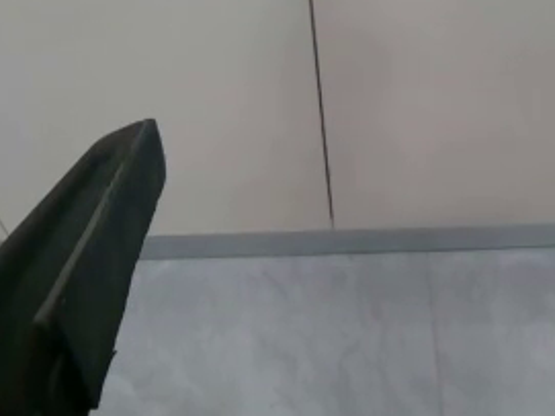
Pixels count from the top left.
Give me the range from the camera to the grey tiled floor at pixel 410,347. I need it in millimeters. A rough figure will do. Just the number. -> 852
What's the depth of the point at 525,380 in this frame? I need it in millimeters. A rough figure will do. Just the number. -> 800
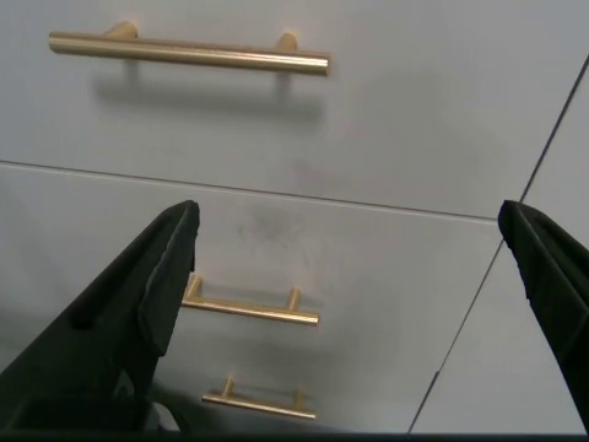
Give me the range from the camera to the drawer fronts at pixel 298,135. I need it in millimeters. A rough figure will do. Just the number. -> 238
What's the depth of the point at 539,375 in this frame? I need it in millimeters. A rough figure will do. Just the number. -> 417
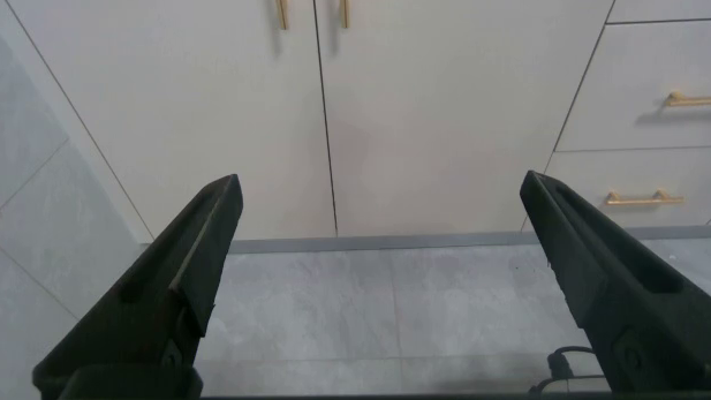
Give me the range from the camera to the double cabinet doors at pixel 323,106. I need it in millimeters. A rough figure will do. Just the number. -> 603
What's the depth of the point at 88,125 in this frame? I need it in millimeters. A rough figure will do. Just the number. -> 588
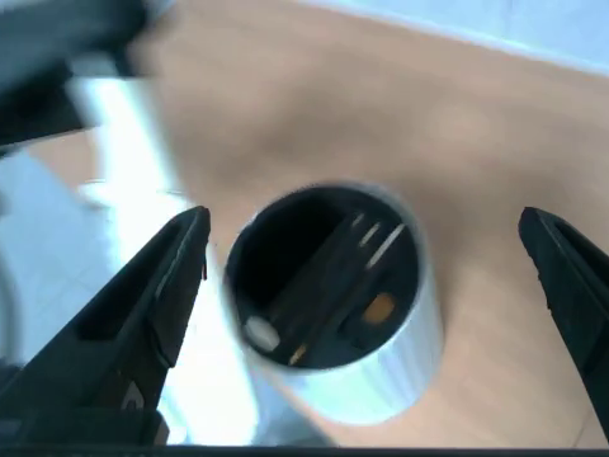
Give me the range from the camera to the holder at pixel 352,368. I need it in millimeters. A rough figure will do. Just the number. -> 260
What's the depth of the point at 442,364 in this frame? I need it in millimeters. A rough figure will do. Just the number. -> 419
